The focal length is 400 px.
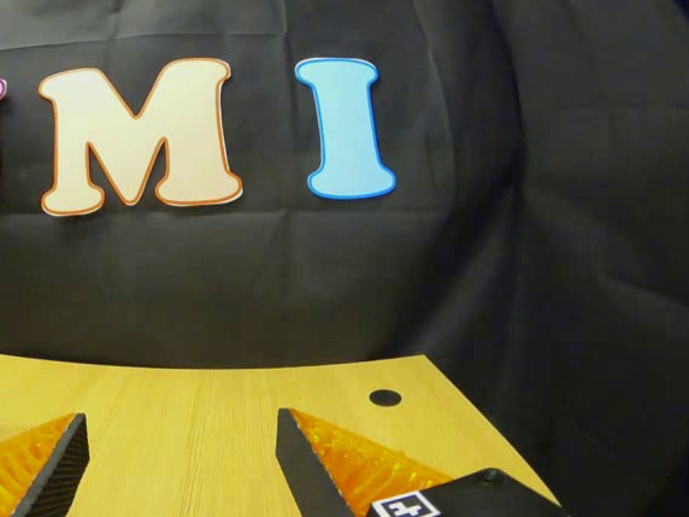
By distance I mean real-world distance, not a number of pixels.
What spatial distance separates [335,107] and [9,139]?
25.30 inches

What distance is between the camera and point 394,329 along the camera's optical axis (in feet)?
2.648

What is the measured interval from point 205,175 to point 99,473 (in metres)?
0.570

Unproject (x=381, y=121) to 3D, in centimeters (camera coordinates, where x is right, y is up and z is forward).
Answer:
(9.2, 29.9, 72.0)

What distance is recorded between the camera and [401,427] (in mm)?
576

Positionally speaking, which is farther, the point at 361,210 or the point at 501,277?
the point at 501,277

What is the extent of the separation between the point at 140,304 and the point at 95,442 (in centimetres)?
31.1

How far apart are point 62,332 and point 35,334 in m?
0.064

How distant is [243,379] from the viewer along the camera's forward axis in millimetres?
675

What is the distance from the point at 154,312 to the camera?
2.084 ft

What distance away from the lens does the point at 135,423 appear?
473 millimetres

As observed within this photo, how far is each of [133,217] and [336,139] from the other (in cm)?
41.4

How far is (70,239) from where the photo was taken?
1.815 feet

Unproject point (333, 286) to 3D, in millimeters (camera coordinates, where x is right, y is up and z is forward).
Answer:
(-21, -60, 738)

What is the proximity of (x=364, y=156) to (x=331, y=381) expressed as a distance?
0.485 meters

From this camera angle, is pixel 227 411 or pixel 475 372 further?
pixel 475 372

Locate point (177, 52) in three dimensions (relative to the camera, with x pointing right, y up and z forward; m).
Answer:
(-0.273, 0.445, 0.571)

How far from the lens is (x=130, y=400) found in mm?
524

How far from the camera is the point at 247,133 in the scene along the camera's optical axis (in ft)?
2.100

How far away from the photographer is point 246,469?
0.436 meters

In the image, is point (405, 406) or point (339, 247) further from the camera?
point (339, 247)
